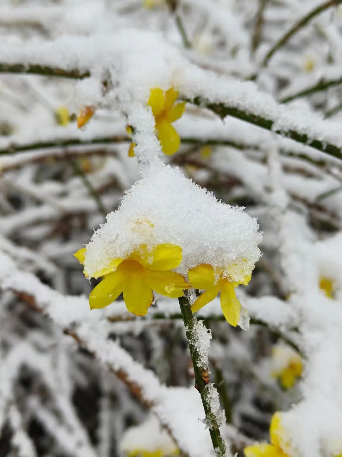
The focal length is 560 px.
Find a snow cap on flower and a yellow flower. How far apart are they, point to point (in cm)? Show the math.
Snow cap on flower: pixel (177, 226), depth ≈ 14.5 cm
Yellow flower: pixel (138, 278), depth ≈ 14.7 cm
Gap in the image plane ≈ 1.7 cm
Depth gap = 14.7 - 14.5 = 0.2 cm
Straight-line distance = √(gap in the image plane² + depth gap²) = √(1.7² + 0.2²) = 1.7 cm
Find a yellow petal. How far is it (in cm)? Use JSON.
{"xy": [136, 288], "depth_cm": 14.7}
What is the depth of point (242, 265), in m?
0.146
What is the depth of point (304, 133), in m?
0.186
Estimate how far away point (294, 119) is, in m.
0.188
